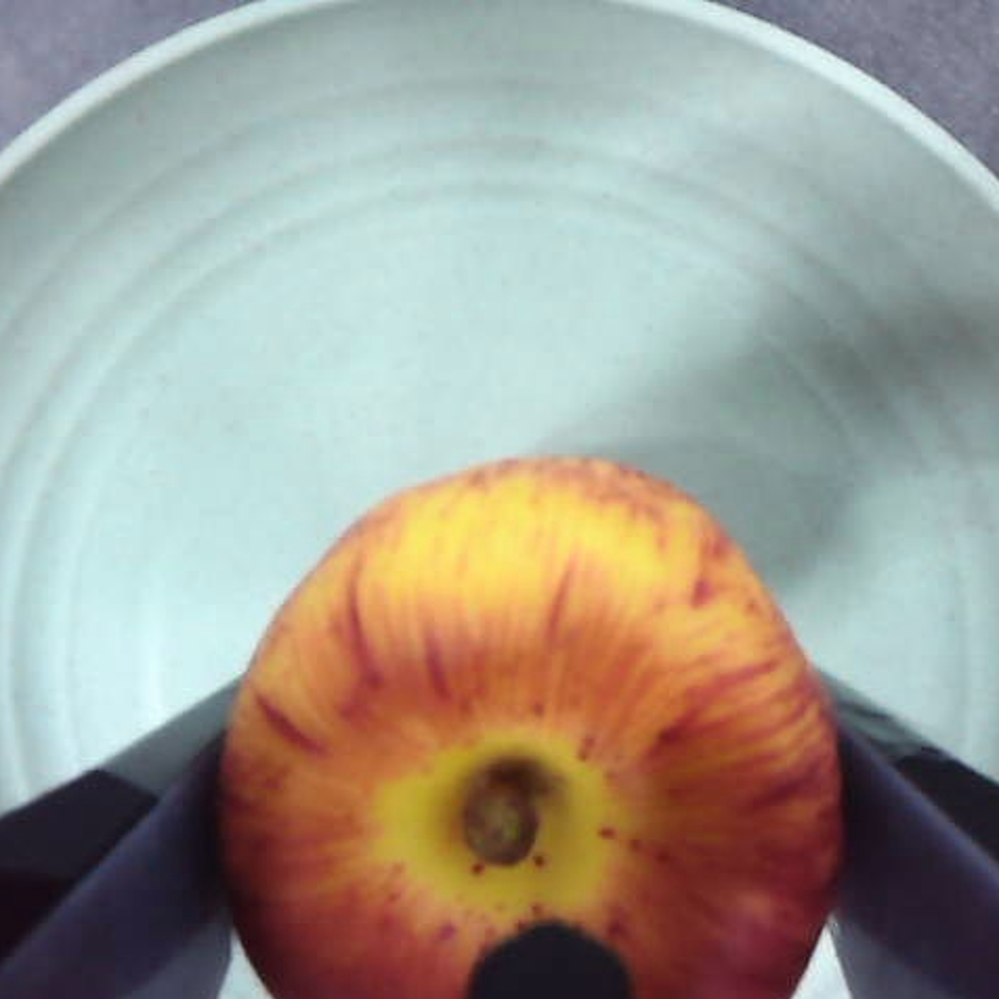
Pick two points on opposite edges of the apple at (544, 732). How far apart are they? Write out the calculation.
Actual span ≈ 6.0 cm
Edges: (229, 732), (834, 732)
Apparent span = 834 - 229 = 605 px
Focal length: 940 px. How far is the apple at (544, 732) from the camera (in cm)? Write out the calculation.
Depth = focal length * actual span / apparent span = 940 * 6.0 / 605 = 9.3 cm
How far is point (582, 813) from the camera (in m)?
0.088
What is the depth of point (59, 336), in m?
0.155
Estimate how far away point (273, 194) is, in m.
0.157
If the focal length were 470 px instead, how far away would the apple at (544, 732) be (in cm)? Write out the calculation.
Depth = focal length * actual span / apparent span = 470 * 6.0 / 605 = 4.7 cm
